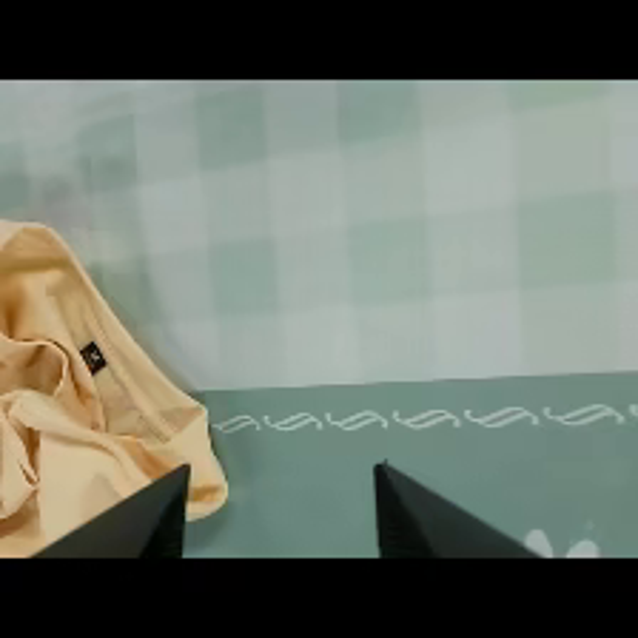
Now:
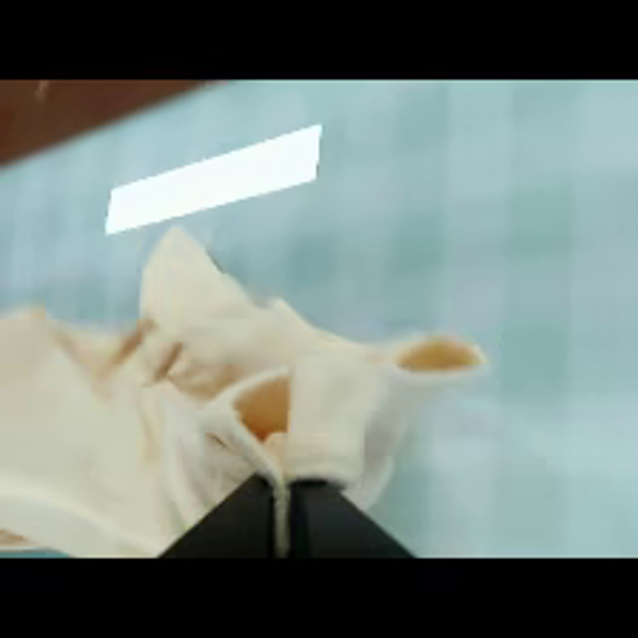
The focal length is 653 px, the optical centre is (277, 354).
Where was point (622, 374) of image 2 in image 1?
[313, 146]
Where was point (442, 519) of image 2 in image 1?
[178, 325]
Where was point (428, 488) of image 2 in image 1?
[160, 297]
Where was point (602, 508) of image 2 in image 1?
[312, 284]
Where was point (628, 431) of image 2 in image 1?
[324, 204]
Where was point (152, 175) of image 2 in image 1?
out of view
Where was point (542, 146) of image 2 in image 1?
out of view
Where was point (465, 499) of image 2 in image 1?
[195, 302]
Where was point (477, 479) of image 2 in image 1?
[202, 280]
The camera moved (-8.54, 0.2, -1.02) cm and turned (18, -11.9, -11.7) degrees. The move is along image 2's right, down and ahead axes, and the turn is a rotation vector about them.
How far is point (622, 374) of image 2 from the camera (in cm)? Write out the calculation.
In image 1: (313, 146)
Lens distortion: small
Without the rotation = (313, 146) rotated by (-18, 11.9, 11.7) degrees = (469, 379)
Disparity in x = 469 - 622 = -153 px
Pixels from centre = 469 - 277 = 192 px
Depth = (focal length * move right - pixels from centre * move ahead) / disparity = (653 * (-8.54) - 192 * (-1.02)) / (-153) = (-5576.62 - (-195.84)) / (-153) = -5380.78 / (-153) = 35.2 cm
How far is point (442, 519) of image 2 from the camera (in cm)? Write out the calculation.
In image 1: (178, 325)
Lens distortion: small
Without the rotation = (178, 325) rotated by (-18, 11.9, 11.7) degrees = (300, 527)
Disparity in x = 300 - 442 = -142 px
Pixels from centre = 300 - 277 = 23 px
Depth = (focal length * move right - pixels from centre * move ahead) / disparity = (653 * (-8.54) - 23 * (-1.02)) / (-142) = (-5576.62 - (-23.46)) / (-142) = -5553.16 / (-142) = 39.1 cm
